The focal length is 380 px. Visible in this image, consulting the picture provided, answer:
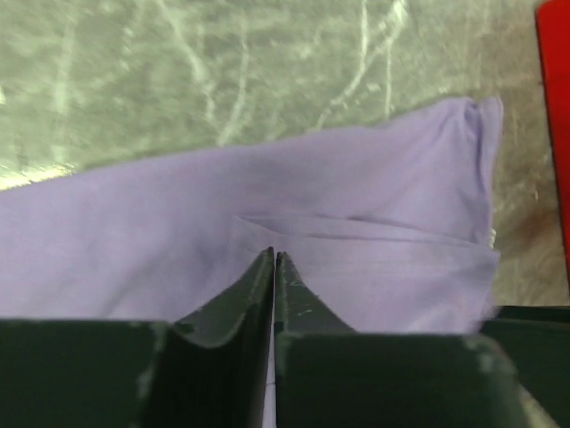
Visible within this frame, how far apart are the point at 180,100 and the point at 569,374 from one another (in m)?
0.212

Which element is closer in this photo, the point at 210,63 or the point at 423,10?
the point at 210,63

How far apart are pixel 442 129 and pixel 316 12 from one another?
0.378 feet

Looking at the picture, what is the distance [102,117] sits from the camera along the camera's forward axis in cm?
18.6

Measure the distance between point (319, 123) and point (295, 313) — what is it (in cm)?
16.5

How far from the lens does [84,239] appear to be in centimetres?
18.5

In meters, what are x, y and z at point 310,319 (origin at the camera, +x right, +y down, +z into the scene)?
(0.005, 0.023, 0.082)

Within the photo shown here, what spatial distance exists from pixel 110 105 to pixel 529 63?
1.011 feet

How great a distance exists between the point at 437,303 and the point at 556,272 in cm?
14.3

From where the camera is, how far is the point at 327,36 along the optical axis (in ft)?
0.751

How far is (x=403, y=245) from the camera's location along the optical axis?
0.256 m

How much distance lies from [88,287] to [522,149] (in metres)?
0.319

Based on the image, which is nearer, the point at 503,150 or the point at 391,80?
the point at 391,80

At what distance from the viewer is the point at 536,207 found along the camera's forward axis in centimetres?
30.7

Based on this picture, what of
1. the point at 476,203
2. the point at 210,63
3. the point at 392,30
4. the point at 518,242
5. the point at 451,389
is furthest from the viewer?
the point at 518,242

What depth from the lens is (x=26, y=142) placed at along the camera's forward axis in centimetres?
17.4

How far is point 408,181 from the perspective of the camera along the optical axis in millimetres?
254

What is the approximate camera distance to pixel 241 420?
0.233ft

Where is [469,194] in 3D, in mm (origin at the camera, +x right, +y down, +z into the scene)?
(135, -14, 274)

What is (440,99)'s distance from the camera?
0.264 meters

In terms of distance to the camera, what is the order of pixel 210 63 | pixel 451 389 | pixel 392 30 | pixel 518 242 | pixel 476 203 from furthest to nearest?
pixel 518 242 → pixel 476 203 → pixel 392 30 → pixel 210 63 → pixel 451 389

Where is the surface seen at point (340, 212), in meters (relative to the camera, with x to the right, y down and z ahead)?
(0.035, -0.001, 0.238)

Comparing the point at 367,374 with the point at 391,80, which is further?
the point at 391,80
